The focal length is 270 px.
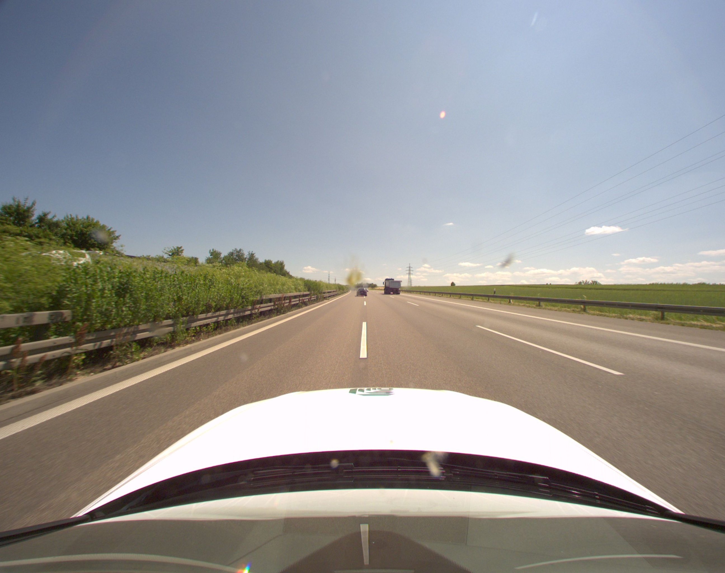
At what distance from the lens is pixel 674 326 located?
10.1 metres

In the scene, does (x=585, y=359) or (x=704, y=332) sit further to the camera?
(x=704, y=332)

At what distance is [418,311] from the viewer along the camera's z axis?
1761 cm

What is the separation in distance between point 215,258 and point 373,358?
65.5 m

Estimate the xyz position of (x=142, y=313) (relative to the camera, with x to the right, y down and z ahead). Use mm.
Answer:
(-4626, 585, 5582)

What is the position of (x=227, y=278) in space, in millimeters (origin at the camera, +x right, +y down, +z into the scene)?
(-5422, -253, 10477)

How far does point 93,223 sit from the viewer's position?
31081 millimetres

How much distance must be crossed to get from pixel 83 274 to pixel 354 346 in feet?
18.7

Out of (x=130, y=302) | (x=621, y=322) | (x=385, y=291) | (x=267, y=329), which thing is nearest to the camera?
(x=130, y=302)

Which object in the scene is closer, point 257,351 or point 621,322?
point 257,351

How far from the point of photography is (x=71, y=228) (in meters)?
29.6

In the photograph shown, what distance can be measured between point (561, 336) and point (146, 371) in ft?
34.9

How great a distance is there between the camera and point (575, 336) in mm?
8304

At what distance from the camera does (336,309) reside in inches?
764

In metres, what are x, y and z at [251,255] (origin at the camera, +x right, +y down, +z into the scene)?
(-32.36, -7.98, 75.45)

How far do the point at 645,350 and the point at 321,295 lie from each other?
959 inches

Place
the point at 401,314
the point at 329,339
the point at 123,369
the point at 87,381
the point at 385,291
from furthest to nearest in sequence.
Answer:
1. the point at 385,291
2. the point at 401,314
3. the point at 329,339
4. the point at 123,369
5. the point at 87,381

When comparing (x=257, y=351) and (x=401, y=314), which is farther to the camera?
(x=401, y=314)

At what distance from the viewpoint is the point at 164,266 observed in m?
8.37

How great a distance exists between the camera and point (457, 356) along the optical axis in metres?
6.03

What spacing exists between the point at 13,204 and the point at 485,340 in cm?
4155

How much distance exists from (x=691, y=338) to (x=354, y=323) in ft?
35.0

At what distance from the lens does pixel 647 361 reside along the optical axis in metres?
5.38
